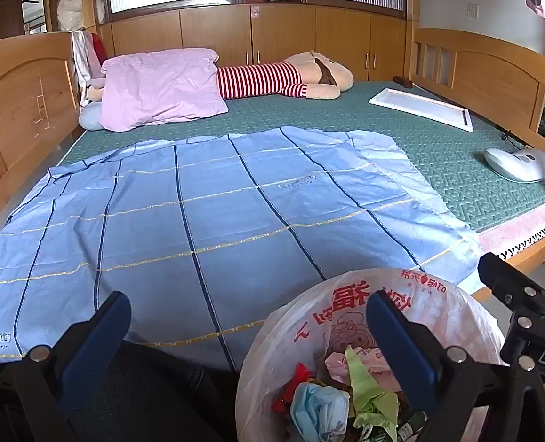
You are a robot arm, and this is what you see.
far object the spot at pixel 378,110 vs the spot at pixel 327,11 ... spot at pixel 327,11
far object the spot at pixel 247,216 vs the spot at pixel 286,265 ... spot at pixel 247,216
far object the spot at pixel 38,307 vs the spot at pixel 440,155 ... spot at pixel 440,155
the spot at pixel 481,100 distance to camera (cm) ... 111.7
